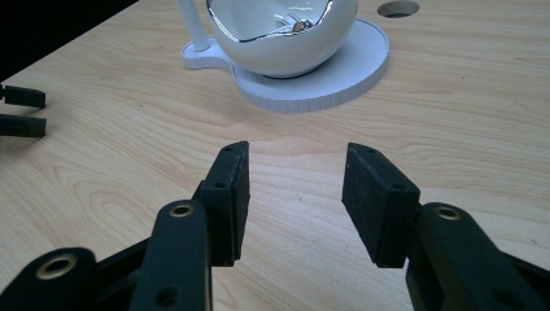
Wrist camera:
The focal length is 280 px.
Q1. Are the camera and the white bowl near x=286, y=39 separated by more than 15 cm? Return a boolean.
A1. True

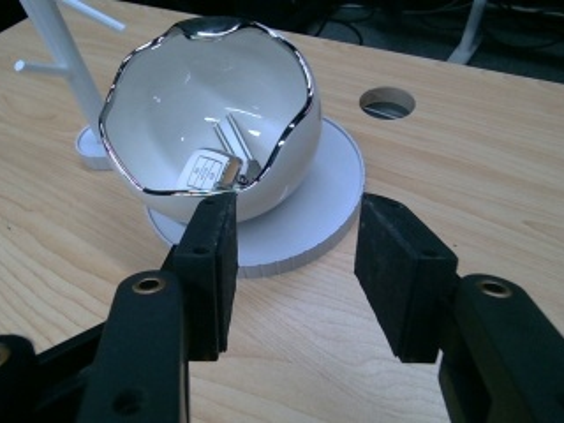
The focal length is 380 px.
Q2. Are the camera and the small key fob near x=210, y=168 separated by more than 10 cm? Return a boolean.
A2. True

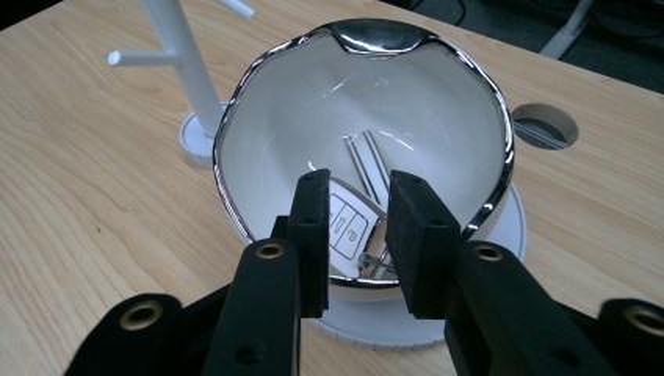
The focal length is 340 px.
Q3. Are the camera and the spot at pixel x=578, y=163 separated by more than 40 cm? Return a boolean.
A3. False

